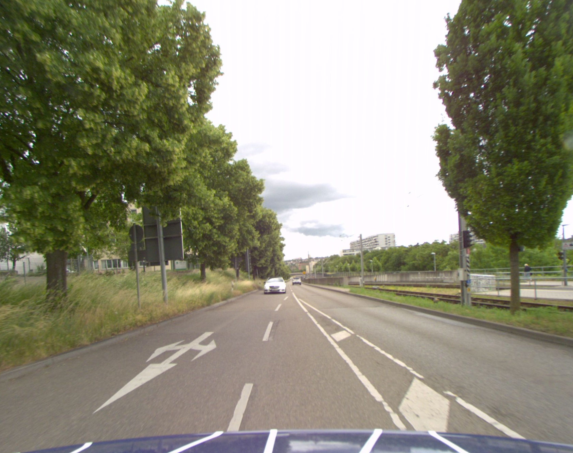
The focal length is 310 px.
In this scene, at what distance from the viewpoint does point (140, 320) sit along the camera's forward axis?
8.81 m

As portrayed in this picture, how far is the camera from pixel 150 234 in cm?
1418

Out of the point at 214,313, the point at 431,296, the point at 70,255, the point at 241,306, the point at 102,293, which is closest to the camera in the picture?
the point at 70,255

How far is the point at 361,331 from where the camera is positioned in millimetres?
8379

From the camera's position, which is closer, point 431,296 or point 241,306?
point 241,306

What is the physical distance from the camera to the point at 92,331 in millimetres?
7437

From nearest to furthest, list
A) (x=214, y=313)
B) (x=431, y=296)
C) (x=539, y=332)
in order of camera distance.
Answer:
(x=539, y=332)
(x=214, y=313)
(x=431, y=296)

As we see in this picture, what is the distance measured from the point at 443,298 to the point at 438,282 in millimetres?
16060

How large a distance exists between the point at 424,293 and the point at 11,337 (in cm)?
2327

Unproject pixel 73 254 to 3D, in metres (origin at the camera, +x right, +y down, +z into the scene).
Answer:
(-5.38, 0.72, 7.56)

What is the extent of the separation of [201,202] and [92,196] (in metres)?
3.89

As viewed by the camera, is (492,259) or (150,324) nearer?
(150,324)

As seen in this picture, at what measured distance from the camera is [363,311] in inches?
489

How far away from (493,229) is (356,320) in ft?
15.8

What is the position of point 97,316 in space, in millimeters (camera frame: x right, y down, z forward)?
(-6003, 2838, 9257)

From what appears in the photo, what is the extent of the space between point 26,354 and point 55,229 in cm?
256

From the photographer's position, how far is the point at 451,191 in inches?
393

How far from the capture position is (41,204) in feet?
20.8

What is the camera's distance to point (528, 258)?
35.0 m

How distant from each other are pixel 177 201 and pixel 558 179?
10312mm

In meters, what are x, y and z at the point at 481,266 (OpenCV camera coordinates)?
(24.56, 5.30, 39.81)

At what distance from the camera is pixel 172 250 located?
1386 cm

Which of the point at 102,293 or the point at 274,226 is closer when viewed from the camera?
the point at 102,293
